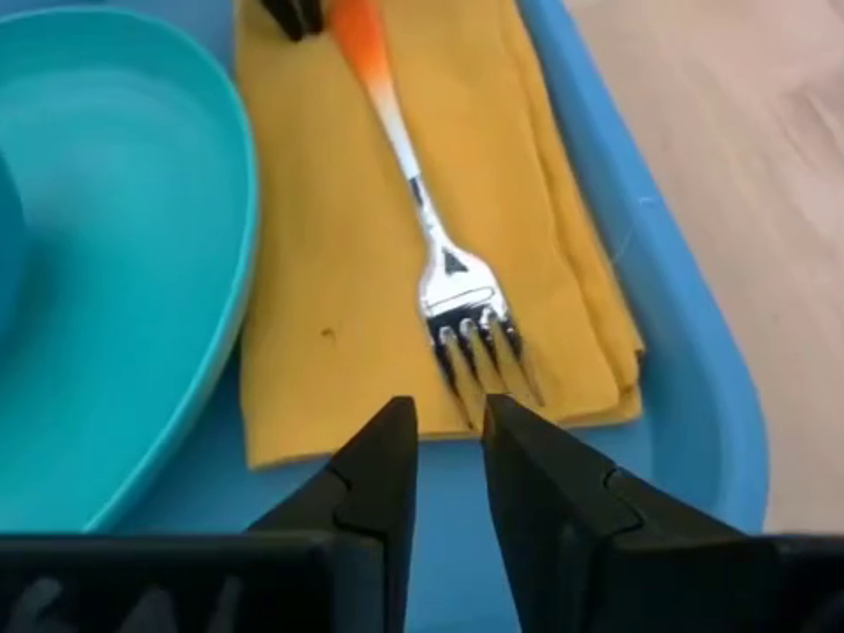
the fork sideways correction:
1cm to the right
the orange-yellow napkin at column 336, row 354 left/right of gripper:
Left
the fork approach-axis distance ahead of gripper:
7cm
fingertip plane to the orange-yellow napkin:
7cm
